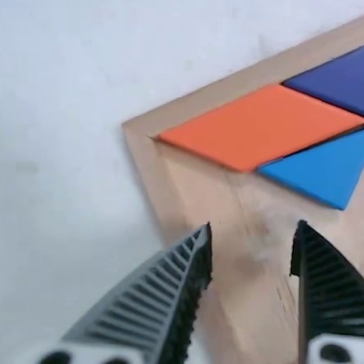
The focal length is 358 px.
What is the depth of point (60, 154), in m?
0.14
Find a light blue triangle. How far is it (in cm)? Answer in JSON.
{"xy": [327, 169], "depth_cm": 12.6}
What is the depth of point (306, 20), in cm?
13.7
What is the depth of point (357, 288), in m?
0.09
